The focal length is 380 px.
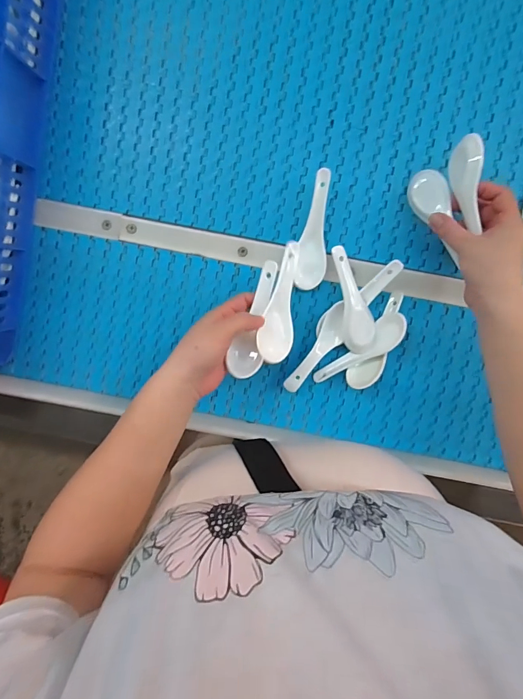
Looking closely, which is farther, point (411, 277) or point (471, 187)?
point (411, 277)

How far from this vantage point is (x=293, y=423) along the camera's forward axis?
18.86 inches

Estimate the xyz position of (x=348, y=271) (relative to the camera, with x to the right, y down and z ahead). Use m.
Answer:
(0.099, -0.089, 0.422)

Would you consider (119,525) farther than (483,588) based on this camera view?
Yes

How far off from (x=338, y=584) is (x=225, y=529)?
75mm

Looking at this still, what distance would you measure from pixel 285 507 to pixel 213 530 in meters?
0.051

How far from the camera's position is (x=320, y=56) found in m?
0.401

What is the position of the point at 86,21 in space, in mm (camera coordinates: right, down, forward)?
(-196, -368, 414)

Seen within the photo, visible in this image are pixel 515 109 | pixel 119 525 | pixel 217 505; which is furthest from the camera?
pixel 515 109

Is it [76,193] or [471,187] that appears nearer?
[471,187]

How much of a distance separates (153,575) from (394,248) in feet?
1.277

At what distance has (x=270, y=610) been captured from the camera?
0.203 metres

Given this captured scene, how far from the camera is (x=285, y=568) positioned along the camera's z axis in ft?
0.719

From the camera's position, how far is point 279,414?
47.8 centimetres

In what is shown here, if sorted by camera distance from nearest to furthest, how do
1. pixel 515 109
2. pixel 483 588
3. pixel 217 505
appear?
pixel 483 588 → pixel 217 505 → pixel 515 109

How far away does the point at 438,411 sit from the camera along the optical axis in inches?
18.31

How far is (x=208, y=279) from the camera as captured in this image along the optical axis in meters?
0.456

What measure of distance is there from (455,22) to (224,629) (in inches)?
22.66

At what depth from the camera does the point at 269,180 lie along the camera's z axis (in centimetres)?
42.9

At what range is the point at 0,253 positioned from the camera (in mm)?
423

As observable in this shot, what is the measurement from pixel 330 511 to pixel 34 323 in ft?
1.364

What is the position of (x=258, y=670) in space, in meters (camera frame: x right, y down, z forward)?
(-0.001, 0.146, 0.183)

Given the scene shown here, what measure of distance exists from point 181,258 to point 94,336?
0.145 metres
